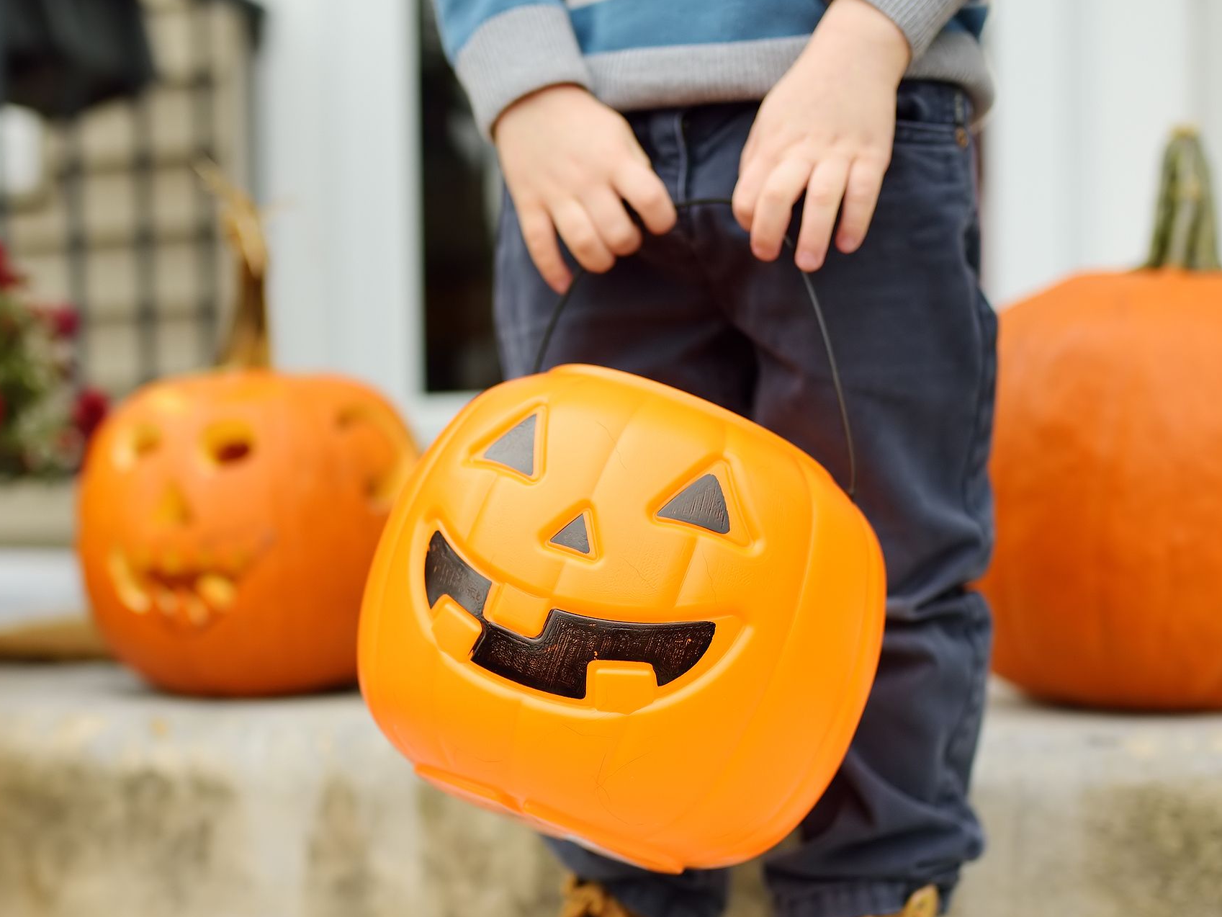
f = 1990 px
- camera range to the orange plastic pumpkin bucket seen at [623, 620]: 76.9 centimetres
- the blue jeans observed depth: 90.2 centimetres
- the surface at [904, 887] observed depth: 93.9 centimetres
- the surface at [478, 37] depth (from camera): 90.1 centimetres
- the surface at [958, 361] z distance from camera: 90.1 centimetres
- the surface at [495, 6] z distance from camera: 90.0 centimetres
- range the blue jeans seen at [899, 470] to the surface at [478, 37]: 27.3 centimetres
